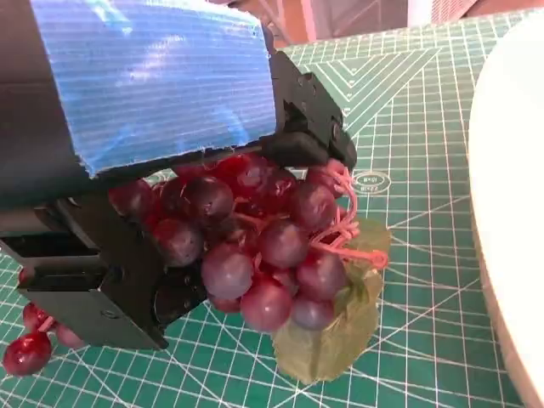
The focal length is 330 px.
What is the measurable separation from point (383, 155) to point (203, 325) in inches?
5.03

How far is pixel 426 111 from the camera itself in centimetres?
19.7

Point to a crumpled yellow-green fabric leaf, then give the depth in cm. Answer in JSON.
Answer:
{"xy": [336, 326], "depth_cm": 11.6}

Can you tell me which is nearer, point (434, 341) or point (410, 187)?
point (434, 341)

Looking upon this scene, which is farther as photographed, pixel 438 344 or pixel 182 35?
pixel 438 344

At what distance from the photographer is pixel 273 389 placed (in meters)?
0.12

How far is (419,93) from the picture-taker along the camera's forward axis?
0.21m

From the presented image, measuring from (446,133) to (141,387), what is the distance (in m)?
0.20

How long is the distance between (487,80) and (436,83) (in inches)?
4.56

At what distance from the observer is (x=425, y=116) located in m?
0.20

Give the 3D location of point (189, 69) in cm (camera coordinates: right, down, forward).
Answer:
(-1.5, -2.5, 6.0)

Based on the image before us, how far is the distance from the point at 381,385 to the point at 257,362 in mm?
47

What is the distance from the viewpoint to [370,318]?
4.80 inches

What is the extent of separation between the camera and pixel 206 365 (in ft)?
0.45

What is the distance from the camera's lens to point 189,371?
13.6 cm

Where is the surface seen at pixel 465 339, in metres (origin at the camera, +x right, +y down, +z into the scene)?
(0.068, 0.047, 0.116)

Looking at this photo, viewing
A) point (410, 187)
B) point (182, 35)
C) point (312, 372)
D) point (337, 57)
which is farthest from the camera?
point (337, 57)

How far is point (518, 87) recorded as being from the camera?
0.393 feet
